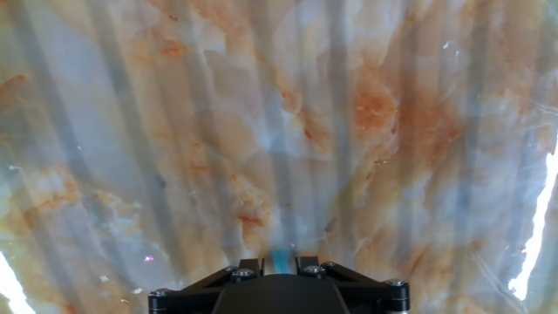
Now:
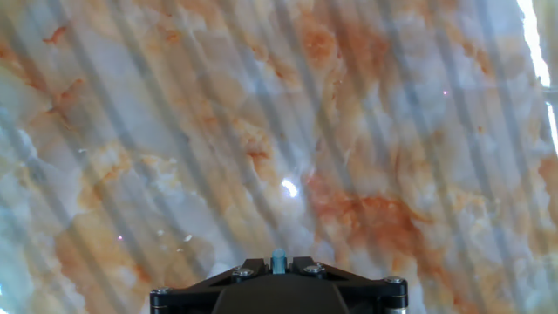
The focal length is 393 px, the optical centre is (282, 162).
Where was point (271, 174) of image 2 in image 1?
[261, 244]
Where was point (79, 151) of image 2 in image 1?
[10, 167]
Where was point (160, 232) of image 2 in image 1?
[104, 278]
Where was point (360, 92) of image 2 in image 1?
[404, 178]
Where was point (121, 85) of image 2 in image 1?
[83, 96]
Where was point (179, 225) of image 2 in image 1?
[128, 275]
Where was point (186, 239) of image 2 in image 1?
[134, 291]
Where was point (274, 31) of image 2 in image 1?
[318, 79]
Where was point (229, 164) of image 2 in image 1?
[212, 223]
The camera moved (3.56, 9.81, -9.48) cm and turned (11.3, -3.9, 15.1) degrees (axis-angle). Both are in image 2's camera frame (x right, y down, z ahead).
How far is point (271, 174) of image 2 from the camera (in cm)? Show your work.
In image 1: (261, 244)
Lens distortion: small
With the camera's turn undone = (261, 244) rotated by (-11.3, 3.9, -15.1) degrees = (321, 328)
Shift in y = 328 − 174 = 154 px
Pixels from centre = 328 − 162 = 166 px
Depth = (focal length × move down − pixels from centre × move ahead) / shift = (393 × 9.81 − 166 × (-9.48)) / 154 = (3855.33 − (-1573.68)) / 154 = 5429.01 / 154 = 35.3 cm
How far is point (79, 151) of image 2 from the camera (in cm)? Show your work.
In image 1: (10, 167)
Lens distortion: small
With the camera's turn undone = (10, 167) rotated by (-11.3, 3.9, -15.1) degrees = (59, 311)
Shift in y = 311 − 151 = 160 px
Pixels from centre = 311 − 162 = 149 px
Depth = (focal length × move down − pixels from centre × move ahead) / shift = (393 × 9.81 − 149 × (-9.48)) / 160 = (3855.33 − (-1412.52)) / 160 = 5267.85 / 160 = 32.9 cm
